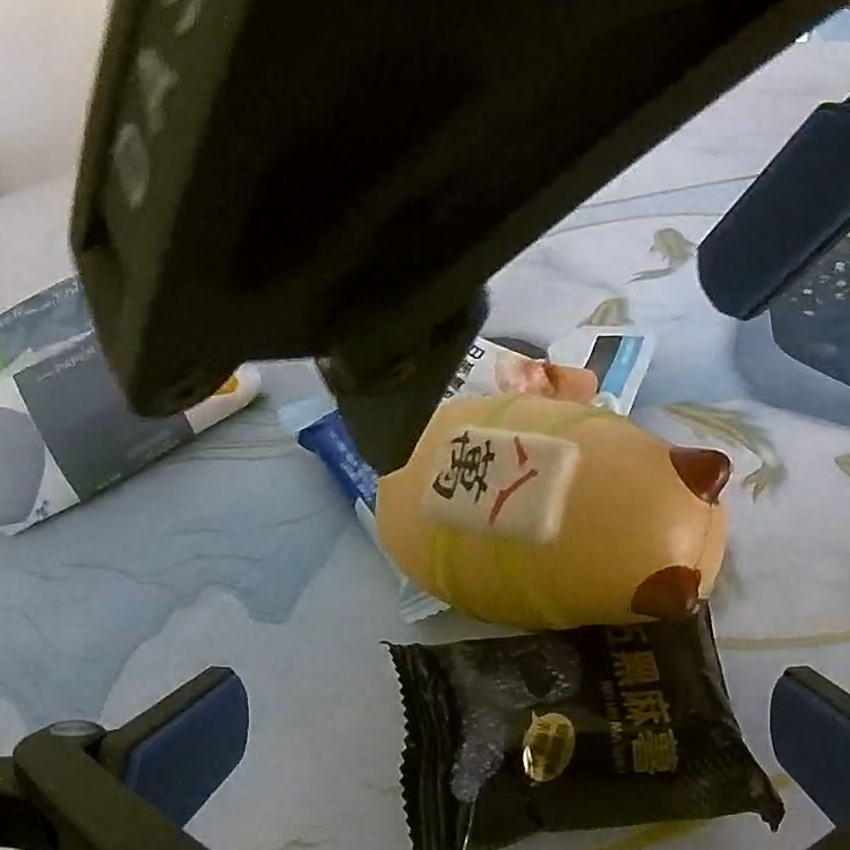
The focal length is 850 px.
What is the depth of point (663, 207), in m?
0.390
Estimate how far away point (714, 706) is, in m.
0.153
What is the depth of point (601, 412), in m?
0.165
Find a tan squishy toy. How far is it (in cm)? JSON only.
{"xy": [548, 524], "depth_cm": 14.9}
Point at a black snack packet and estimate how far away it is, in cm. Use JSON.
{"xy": [576, 756], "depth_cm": 14.6}
